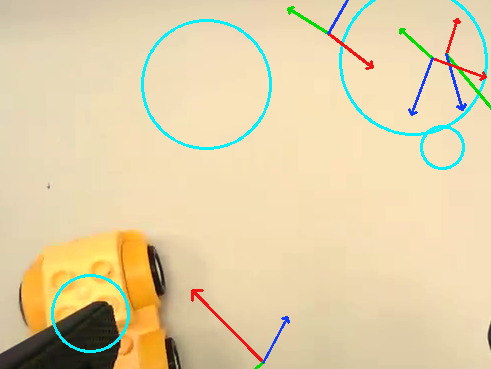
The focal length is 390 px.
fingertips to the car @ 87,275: 12.2 cm.
